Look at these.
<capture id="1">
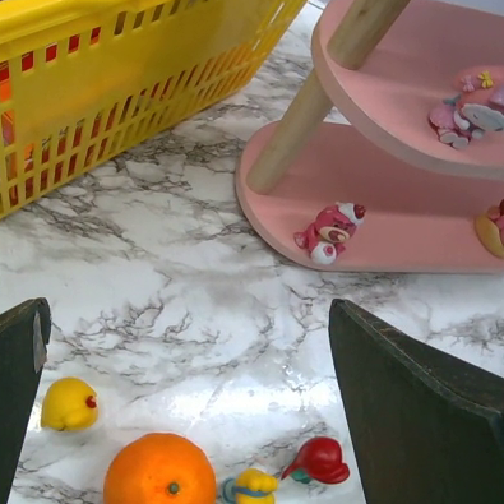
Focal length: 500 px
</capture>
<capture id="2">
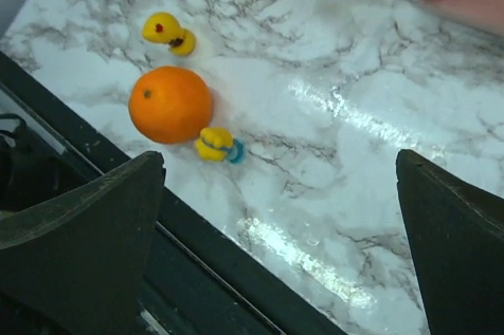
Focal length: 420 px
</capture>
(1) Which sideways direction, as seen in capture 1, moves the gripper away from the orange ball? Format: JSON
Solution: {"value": "right"}
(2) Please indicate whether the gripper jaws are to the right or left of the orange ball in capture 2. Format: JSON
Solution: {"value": "right"}
